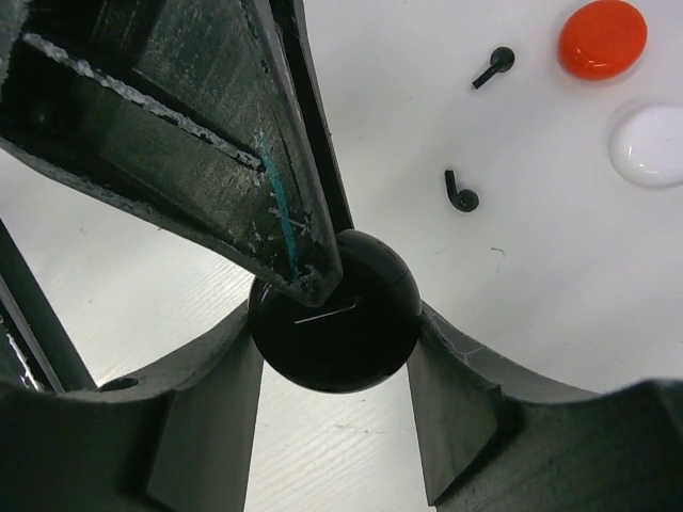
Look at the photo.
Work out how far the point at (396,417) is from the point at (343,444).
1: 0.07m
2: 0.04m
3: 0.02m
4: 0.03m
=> 2
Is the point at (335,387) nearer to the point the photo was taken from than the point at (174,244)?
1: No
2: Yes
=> 2
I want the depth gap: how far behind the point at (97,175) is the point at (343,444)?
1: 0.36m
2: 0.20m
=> 2
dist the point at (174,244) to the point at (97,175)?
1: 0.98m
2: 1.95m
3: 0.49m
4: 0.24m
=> 4
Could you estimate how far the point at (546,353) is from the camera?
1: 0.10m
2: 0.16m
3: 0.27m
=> 3
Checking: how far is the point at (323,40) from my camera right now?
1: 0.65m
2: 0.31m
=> 2
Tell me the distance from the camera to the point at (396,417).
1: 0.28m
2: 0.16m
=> 1
